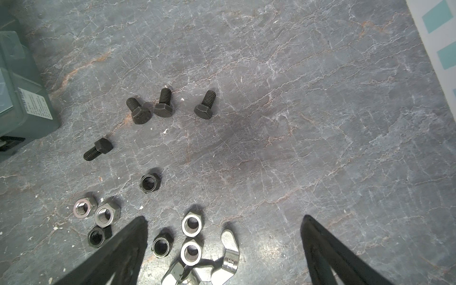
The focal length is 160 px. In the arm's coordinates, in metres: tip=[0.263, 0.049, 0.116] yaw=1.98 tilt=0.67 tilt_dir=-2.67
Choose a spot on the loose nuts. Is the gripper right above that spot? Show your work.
Loose nuts: at (189, 224)
Going straight down, the gripper lands at: (226, 198)
Gap right in the picture ~ -0.044 m
Gap up in the picture ~ -0.028 m
Picture right, in the arm's axes = (cos(yaw), sin(yaw)) = (cos(1.98), sin(1.98)) = (-0.398, 0.917)
Picture up, in the arm's axes = (-sin(yaw), cos(yaw)) = (-0.917, -0.398)
Move = gap right * picture right + gap up * picture up = -0.044 * (-0.398, 0.917) + (-0.028) * (-0.917, -0.398) = (0.043, -0.029) m
Goal = tip + move = (0.263, 0.049) + (0.043, -0.029) = (0.306, 0.020) m
Distance to move = sqrt(0.043**2 + (-0.029)**2) = 0.052 m
Lined up (within 0.02 m)? 0.052 >= 0.02, so no
